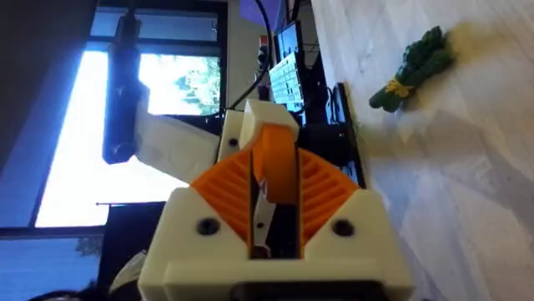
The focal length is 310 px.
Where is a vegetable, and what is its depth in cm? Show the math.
Position in the image: (414, 71)
Opposite edges: (371, 105), (447, 40)
Span in the image = √((447 - 371)² + (105 - 40)²) = 100 px
Real span ≈ 9.3 cm
Distance from the camera = focal length × real span / span in the image = 310 × 9.3 / 100 = 28.8 cm
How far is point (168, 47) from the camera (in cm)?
306.9
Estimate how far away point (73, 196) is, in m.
2.29
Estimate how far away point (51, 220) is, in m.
2.19
